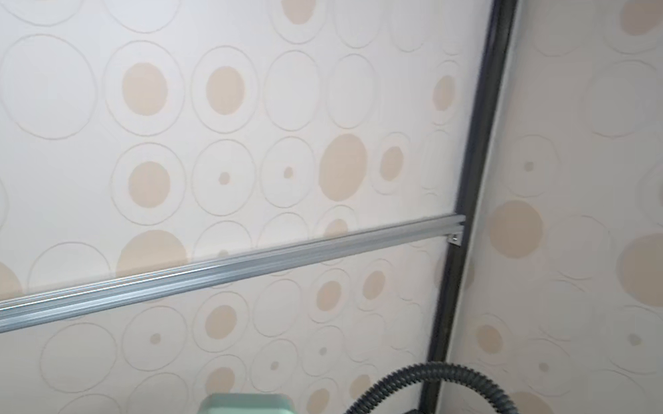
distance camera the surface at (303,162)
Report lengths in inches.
The surface at (303,162) sits about 28.7 inches away.
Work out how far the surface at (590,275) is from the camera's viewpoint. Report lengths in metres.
Depth: 0.850 metres.
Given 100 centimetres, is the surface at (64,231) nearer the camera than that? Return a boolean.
true
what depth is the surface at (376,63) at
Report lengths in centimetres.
77.8 centimetres from the camera.
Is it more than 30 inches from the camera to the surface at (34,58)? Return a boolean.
false
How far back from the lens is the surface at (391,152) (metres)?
About 0.848 metres.
